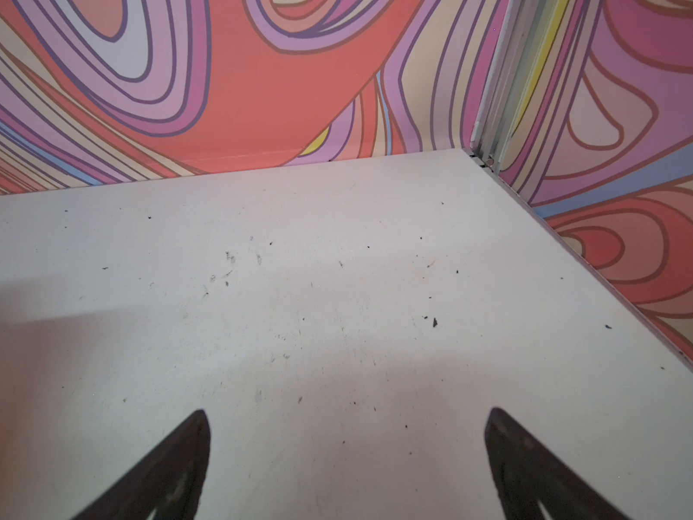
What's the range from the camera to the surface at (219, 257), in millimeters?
268 millimeters, roughly.

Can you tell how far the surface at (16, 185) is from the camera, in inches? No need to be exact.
The surface at (16, 185) sits about 15 inches away.

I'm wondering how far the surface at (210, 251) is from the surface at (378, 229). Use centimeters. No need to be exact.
Straight line: 16 centimeters.

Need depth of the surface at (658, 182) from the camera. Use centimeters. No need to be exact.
It's roughly 25 centimeters from the lens.

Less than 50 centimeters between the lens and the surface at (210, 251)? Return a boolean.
True

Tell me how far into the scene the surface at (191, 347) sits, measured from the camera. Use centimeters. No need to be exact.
Close to 21 centimeters.

